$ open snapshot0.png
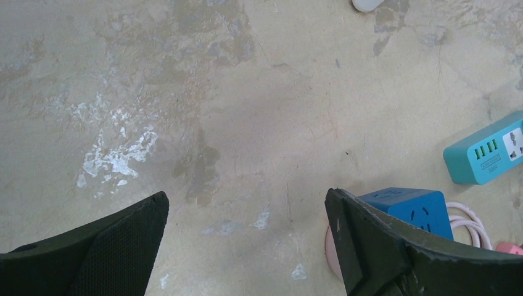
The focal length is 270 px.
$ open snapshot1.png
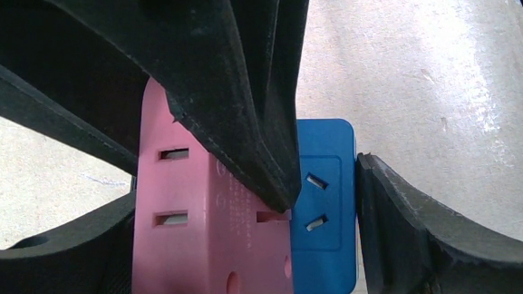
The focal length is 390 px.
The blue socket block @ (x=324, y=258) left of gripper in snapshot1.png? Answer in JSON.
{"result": false}

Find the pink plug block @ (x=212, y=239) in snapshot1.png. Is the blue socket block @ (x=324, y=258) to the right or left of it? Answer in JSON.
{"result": "right"}

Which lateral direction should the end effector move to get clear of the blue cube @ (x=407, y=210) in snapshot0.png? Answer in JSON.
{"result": "left"}

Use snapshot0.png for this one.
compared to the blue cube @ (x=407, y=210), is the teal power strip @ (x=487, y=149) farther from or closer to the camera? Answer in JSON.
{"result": "farther"}

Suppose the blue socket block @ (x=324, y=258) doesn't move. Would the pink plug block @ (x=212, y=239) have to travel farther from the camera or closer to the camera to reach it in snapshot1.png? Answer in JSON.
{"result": "farther"}

